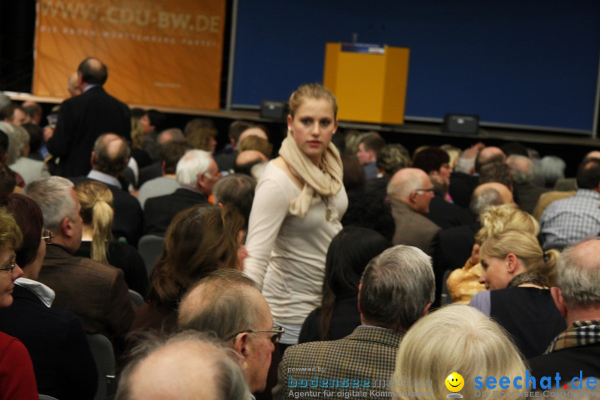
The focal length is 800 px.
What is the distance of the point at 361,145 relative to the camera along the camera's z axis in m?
7.75

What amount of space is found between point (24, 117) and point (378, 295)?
21.4 feet

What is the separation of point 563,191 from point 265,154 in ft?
8.74

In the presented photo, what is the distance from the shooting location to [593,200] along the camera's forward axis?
5539 millimetres

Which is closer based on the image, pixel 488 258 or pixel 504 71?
pixel 488 258

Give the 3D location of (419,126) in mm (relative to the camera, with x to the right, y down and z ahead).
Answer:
(2062, -1269, 13703)

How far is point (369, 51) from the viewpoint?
11.9 metres

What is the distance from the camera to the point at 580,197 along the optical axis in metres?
5.54

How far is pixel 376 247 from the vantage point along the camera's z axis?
9.89ft

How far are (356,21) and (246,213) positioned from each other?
428 inches

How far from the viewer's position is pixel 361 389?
223 cm

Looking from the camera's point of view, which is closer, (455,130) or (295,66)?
(455,130)

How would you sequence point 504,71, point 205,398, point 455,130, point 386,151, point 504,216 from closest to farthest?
point 205,398 < point 504,216 < point 386,151 < point 455,130 < point 504,71

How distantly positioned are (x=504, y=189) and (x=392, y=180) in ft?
2.37

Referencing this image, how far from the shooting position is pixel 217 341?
4.88 ft

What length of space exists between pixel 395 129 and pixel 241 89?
3549 mm

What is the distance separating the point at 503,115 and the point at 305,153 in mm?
11703

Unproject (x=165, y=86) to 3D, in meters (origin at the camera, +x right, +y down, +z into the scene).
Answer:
(-2.39, -2.01, 14.07)

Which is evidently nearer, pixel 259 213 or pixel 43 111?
pixel 259 213

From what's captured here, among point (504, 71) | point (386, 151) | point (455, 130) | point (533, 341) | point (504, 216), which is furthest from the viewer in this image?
point (504, 71)

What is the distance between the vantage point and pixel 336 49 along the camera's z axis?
12234 millimetres

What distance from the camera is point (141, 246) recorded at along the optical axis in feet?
15.1

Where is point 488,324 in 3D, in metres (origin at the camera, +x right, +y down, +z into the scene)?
(0.42, 0.28, 1.77)
